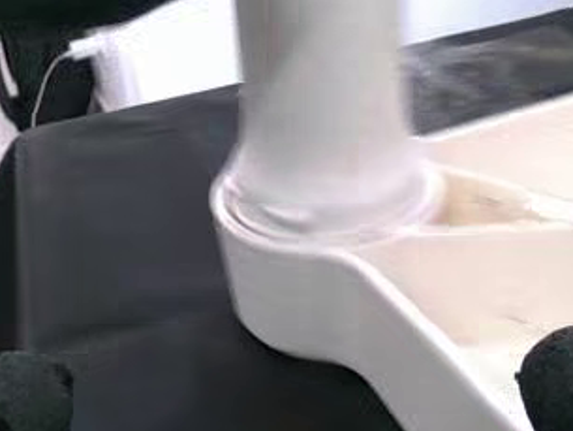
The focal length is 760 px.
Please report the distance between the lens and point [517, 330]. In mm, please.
242mm
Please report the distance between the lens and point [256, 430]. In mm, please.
243mm
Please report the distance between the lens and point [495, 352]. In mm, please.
243mm
